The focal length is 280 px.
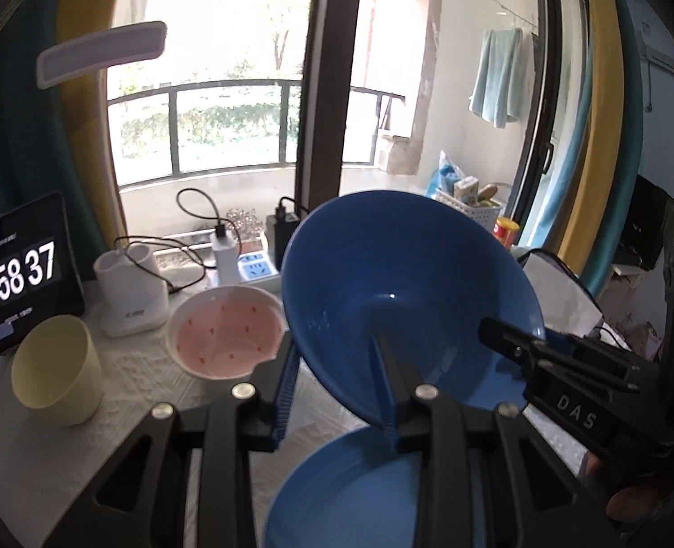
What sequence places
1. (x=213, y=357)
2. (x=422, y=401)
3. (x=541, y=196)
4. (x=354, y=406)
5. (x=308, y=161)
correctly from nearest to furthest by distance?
(x=422, y=401) → (x=354, y=406) → (x=213, y=357) → (x=308, y=161) → (x=541, y=196)

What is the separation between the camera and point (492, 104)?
125.8 cm

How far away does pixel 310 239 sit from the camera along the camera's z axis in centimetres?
16.0

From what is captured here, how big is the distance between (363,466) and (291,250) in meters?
0.173

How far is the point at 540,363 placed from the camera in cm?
8.6

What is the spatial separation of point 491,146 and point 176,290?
235.0cm

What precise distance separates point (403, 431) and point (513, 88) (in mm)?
1794

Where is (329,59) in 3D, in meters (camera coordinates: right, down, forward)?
(-0.012, -0.356, 0.356)

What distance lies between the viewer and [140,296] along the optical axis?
286 mm

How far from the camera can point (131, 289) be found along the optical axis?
0.275 m

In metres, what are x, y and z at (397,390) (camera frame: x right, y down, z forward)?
(0.019, 0.037, 0.080)

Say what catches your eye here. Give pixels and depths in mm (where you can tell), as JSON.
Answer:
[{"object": "cream cup", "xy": [57, 368]}, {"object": "pink bowl", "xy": [225, 332], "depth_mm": 283}, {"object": "table", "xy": [133, 386], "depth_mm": 211}, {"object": "blue bowl", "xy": [407, 296], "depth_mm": 207}, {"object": "blue plate", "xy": [348, 498], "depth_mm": 156}]

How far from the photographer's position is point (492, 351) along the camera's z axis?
15.7 centimetres

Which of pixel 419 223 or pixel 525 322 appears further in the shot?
pixel 419 223

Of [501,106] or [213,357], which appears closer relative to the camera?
[213,357]

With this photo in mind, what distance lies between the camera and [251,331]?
289mm

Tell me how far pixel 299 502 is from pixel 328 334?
12.9cm

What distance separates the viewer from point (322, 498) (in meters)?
0.153
